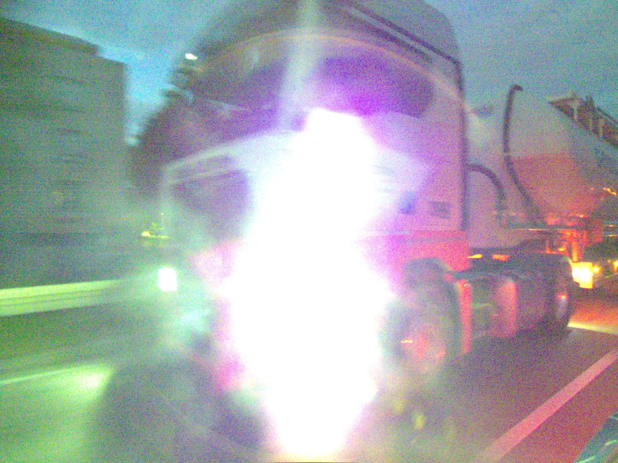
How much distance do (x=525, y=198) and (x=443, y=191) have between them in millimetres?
3752

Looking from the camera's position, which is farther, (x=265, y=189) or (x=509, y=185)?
(x=509, y=185)

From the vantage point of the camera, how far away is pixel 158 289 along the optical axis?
5.77 m

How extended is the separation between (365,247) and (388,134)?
87 centimetres

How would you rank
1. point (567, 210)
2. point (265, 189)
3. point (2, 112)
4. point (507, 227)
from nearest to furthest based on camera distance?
point (265, 189), point (507, 227), point (567, 210), point (2, 112)

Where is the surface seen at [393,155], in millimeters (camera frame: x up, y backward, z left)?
(570, -2965, -653)

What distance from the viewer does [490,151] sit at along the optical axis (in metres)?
6.15

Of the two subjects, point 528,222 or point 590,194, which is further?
point 590,194

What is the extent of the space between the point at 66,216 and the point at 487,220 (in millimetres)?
25215

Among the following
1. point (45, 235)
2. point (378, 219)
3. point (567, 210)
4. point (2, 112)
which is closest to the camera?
point (378, 219)

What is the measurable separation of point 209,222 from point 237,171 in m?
0.77

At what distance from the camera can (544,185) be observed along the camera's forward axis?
6.24m

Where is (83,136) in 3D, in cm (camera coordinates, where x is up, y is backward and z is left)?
(654, -2757, 1611)

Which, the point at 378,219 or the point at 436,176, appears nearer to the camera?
the point at 378,219

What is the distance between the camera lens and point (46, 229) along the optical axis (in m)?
23.2

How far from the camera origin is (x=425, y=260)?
3315 millimetres

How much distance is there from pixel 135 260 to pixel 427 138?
4954mm

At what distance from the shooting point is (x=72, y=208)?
28986mm

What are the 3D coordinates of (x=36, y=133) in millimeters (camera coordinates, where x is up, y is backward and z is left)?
(6306, -25819, 18211)

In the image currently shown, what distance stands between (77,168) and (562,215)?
1164 inches

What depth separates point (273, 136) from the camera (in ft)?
9.99

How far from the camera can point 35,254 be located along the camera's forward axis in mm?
22942

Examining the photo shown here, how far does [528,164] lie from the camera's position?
5987 millimetres
